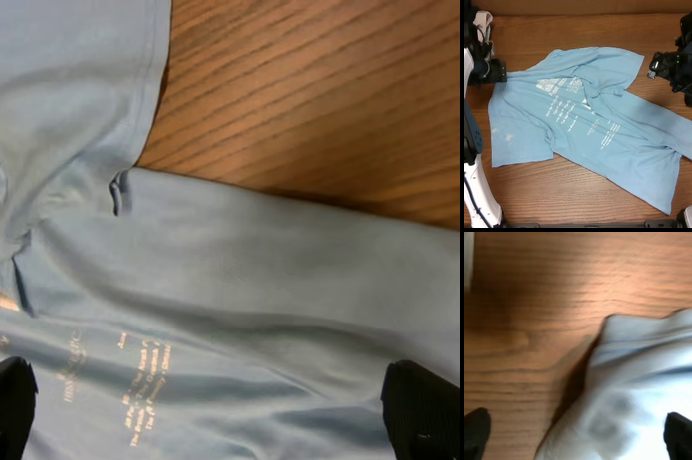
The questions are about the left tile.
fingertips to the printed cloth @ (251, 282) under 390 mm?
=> yep
